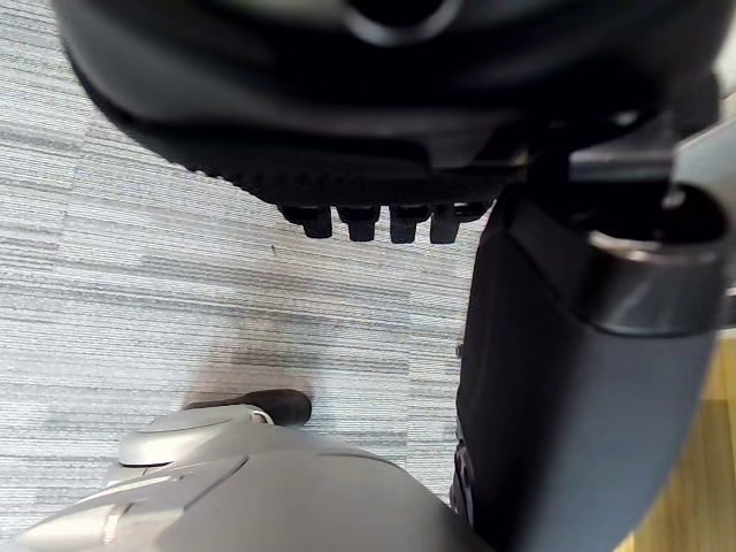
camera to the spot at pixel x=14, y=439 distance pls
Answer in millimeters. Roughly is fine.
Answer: 435mm
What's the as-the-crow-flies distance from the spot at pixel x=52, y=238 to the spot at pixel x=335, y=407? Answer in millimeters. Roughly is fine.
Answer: 479mm
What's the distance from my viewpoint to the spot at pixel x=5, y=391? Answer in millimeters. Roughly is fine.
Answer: 440mm
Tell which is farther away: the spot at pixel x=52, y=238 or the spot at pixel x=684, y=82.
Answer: The spot at pixel x=52, y=238
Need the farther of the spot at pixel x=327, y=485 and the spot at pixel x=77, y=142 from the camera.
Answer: The spot at pixel x=77, y=142
